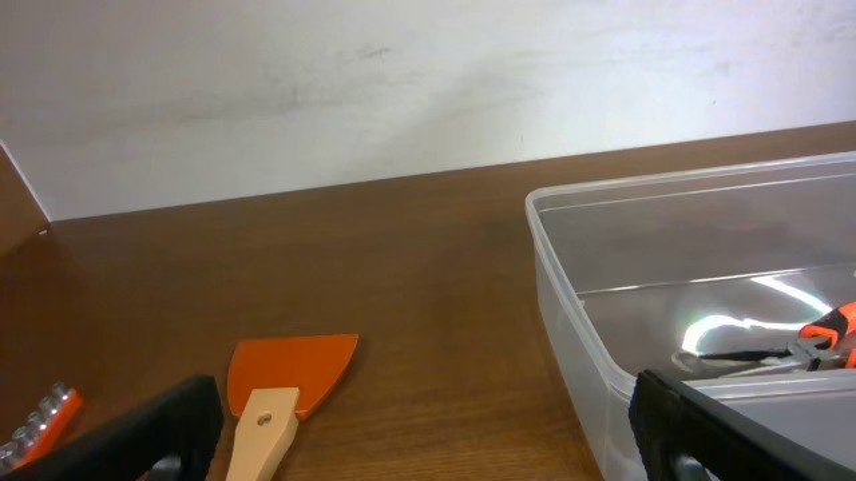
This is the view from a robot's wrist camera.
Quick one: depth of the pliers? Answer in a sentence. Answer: Relative to the camera, the pliers sit at a depth of 10.8 inches.
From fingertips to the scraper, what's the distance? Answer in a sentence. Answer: The gap between the jaw tips and the scraper is about 9.7 inches.
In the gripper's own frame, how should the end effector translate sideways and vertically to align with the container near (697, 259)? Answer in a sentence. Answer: The alignment correction needed for the container near (697, 259) in the gripper frame is 8.6 inches right and 3.8 inches down.
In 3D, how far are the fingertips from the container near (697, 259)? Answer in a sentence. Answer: The Euclidean distance from the gripper fingertips to the container is 13.3 inches.
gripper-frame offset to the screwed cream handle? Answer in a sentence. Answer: For the tool tip to get to the screwed cream handle, move it 4.0 inches left, 6.0 inches down and 4.7 inches forward.
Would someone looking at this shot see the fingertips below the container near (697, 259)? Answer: Yes.
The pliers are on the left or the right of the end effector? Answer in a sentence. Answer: Relative to the gripper, the pliers are on the right.
